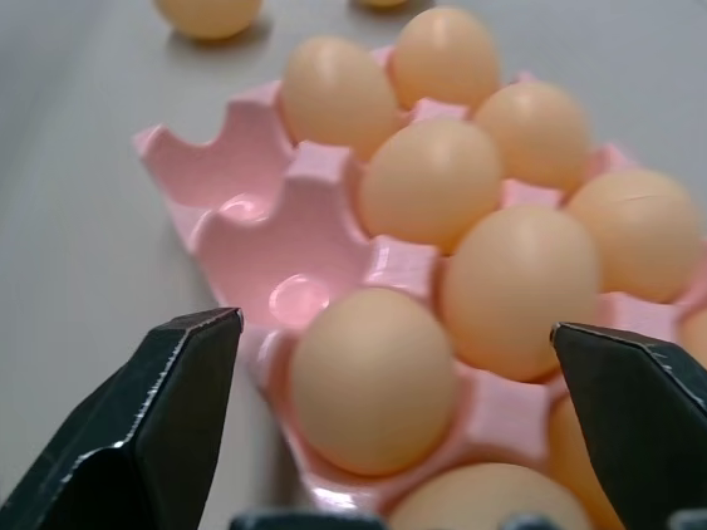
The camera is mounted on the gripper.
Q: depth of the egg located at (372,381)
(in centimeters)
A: 10.8 cm
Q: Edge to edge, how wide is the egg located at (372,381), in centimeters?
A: 4.1 cm
